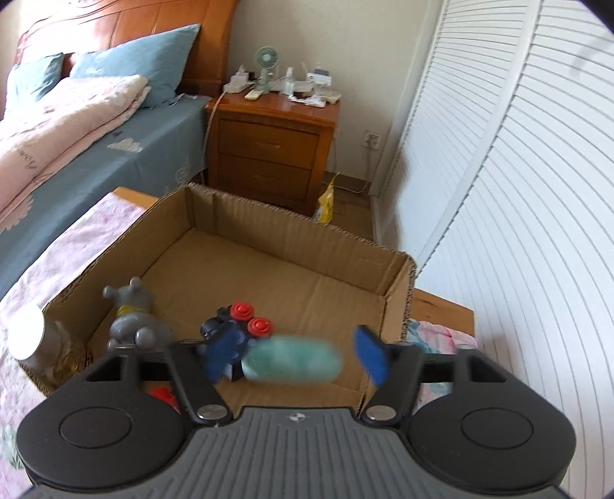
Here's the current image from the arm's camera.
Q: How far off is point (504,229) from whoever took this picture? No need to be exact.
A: 391 millimeters
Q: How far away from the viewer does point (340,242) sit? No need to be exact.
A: 272 millimeters
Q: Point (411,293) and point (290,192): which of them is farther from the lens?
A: point (290,192)
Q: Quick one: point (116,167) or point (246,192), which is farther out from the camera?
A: point (246,192)
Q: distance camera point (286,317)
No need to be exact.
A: 266 millimeters
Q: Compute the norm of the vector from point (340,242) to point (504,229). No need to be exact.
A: 333 millimeters
